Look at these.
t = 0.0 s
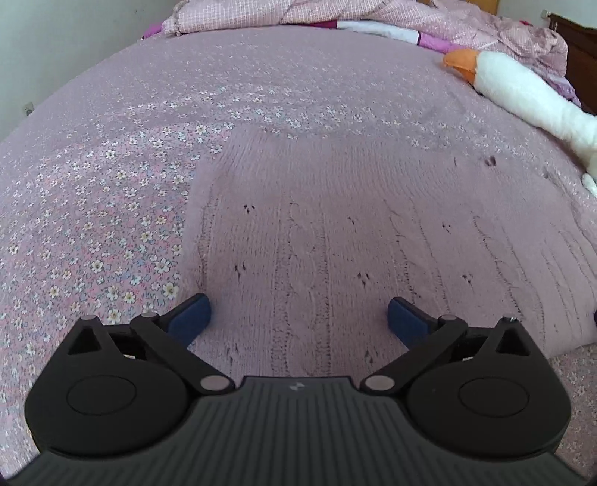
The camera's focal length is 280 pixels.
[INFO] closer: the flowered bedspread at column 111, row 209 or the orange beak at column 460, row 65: flowered bedspread
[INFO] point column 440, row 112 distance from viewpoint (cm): 36.4
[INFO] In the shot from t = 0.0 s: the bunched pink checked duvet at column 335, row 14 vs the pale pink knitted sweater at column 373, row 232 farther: bunched pink checked duvet
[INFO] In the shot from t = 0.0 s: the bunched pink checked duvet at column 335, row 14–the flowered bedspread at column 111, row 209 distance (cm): 92.3
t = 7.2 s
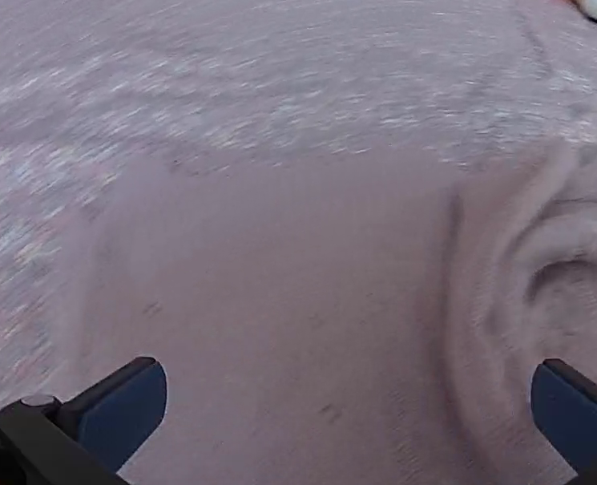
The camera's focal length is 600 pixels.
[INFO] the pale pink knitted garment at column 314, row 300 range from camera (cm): 29.2
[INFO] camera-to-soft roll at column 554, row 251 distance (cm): 23.2
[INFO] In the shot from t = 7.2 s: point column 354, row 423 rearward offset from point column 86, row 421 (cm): 14.1
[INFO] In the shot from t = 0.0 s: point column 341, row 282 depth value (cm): 17.7
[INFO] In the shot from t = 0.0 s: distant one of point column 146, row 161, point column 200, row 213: point column 146, row 161
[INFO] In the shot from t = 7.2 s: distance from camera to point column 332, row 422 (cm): 24.6
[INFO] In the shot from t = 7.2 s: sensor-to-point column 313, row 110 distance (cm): 40.8
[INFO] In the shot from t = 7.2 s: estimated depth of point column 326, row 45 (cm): 48.0
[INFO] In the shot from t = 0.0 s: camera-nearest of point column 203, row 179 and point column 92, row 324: point column 92, row 324
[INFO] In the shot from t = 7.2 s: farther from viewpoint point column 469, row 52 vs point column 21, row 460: point column 469, row 52
